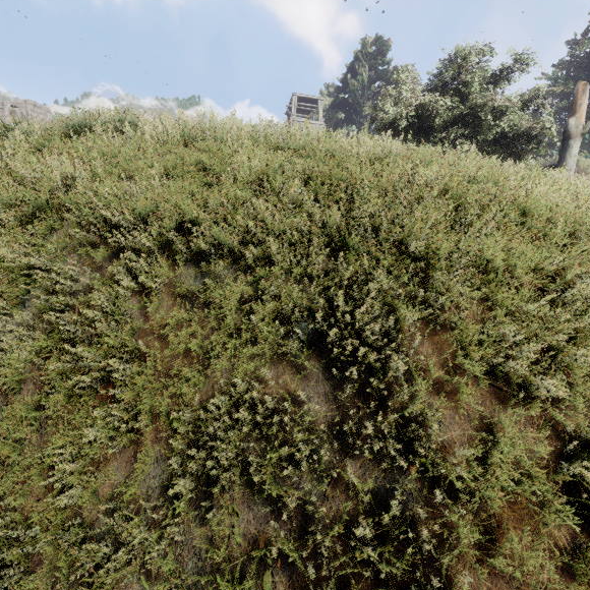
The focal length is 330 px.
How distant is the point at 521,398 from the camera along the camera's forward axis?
1.70 metres

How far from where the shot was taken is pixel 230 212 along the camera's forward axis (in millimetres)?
2062

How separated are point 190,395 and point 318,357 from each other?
74 cm

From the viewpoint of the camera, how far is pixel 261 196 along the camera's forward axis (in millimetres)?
2367

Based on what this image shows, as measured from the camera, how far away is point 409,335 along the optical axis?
1.83m

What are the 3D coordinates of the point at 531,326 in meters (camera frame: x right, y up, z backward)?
(1.24, -0.16, -1.74)

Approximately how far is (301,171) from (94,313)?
170 cm

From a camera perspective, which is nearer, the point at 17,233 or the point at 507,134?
the point at 17,233

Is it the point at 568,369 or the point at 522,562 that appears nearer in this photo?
the point at 522,562

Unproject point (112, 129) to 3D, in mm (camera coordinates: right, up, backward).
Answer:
(-1651, 1495, -2872)

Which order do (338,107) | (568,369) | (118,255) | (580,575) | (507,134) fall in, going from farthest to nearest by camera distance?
(338,107)
(507,134)
(118,255)
(568,369)
(580,575)

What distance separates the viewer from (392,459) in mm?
1616

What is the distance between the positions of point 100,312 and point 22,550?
1184 millimetres

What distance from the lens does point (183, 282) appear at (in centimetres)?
207

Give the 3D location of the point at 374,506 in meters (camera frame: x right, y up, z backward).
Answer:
(0.36, -0.95, -1.51)

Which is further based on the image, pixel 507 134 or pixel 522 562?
pixel 507 134

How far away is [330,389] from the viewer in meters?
1.77

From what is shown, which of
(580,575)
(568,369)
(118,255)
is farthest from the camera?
(118,255)

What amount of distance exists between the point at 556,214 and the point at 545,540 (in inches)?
71.0

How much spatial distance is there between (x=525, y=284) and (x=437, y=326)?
1.99ft

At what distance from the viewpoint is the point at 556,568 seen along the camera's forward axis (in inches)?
54.2

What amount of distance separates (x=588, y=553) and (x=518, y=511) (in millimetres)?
246

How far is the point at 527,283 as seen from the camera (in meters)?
1.79
